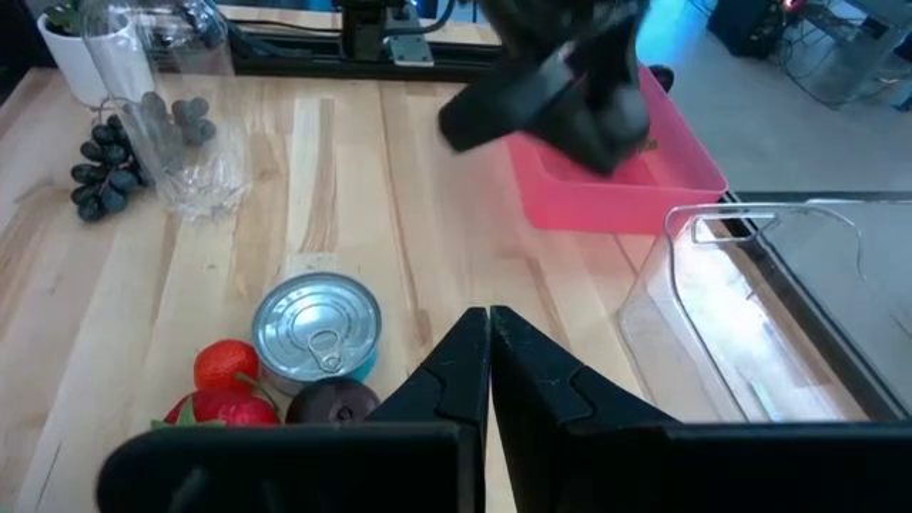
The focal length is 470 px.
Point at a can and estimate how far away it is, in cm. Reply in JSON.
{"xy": [318, 325], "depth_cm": 31.7}
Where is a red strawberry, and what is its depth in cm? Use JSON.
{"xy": [210, 406], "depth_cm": 24.0}
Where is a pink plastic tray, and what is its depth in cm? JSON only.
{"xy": [577, 201], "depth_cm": 42.2}
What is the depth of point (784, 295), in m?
0.434
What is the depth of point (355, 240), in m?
0.409
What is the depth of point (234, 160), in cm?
39.9
